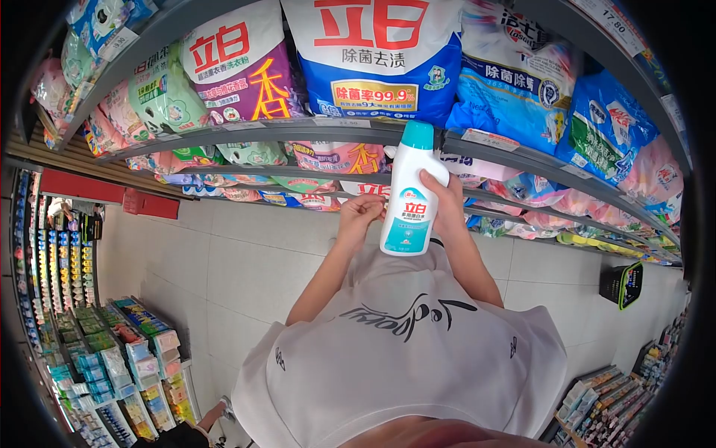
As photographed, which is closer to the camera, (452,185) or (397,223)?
(452,185)

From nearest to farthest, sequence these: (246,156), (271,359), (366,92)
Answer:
1. (271,359)
2. (366,92)
3. (246,156)

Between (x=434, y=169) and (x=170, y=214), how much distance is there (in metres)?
2.535

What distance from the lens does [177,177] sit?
1.073m

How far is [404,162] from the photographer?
0.331 meters

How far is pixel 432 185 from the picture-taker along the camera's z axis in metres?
0.326

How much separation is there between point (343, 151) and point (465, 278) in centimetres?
40.3

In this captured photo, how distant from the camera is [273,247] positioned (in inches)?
68.44

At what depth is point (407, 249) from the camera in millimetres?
420

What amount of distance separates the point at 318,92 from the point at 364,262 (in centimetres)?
41.8

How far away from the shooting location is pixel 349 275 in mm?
578

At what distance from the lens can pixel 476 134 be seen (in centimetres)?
31.6

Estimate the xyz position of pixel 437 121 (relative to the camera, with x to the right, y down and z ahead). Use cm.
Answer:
(14.3, -17.4, 31.9)

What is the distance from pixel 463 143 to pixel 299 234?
4.611 feet

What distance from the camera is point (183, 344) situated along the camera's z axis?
6.217 feet

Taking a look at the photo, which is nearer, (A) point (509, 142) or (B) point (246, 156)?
(A) point (509, 142)

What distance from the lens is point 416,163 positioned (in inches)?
12.69

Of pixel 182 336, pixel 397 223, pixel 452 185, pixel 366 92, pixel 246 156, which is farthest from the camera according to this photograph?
pixel 182 336

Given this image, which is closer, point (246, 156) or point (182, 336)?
point (246, 156)

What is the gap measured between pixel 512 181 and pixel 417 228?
0.372m

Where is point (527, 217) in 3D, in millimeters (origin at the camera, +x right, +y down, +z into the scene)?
(867, -60, 860)

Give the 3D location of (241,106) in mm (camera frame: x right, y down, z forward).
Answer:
(-199, -228, 345)

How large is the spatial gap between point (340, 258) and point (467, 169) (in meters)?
0.330
